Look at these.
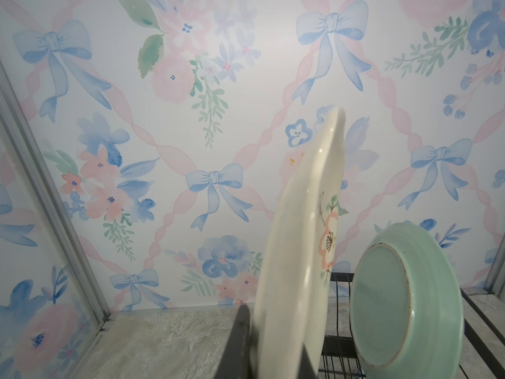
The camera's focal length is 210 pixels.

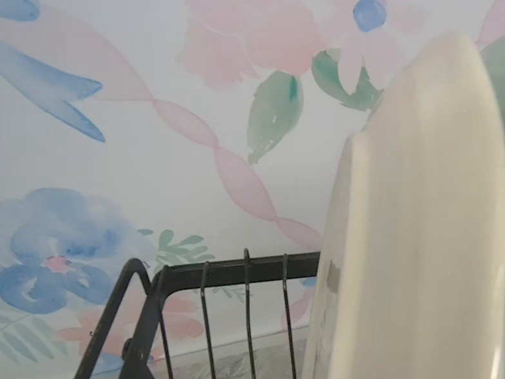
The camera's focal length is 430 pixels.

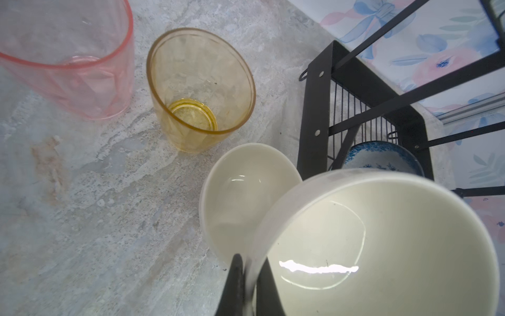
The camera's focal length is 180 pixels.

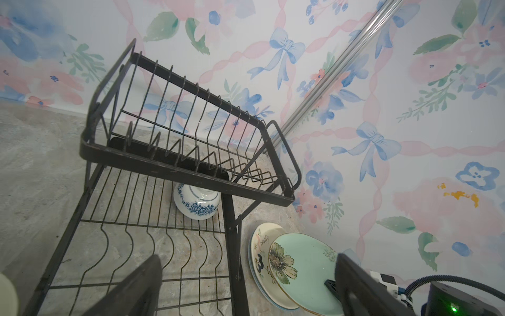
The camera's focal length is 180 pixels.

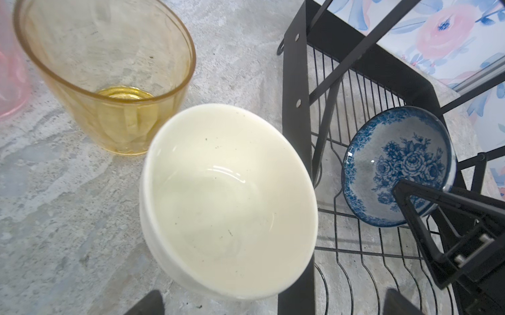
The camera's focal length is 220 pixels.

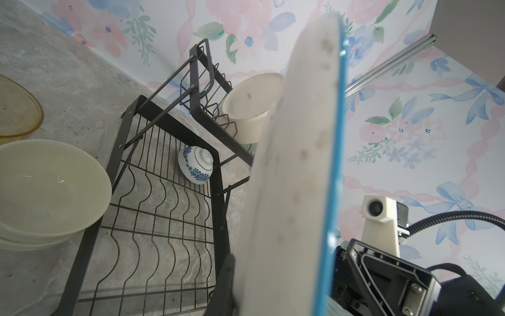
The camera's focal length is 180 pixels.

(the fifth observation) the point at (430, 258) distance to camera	15 cm
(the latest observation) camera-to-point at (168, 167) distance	48 cm
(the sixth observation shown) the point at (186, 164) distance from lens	48 cm
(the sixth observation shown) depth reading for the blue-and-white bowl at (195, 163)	48 cm
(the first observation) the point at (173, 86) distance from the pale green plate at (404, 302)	53 cm
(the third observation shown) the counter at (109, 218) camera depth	16 cm
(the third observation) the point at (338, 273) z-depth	13 cm
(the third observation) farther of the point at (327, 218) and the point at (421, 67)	the point at (421, 67)
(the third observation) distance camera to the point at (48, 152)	15 cm
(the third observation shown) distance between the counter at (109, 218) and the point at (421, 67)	76 cm
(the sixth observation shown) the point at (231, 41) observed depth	55 cm
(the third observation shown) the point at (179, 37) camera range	14 cm
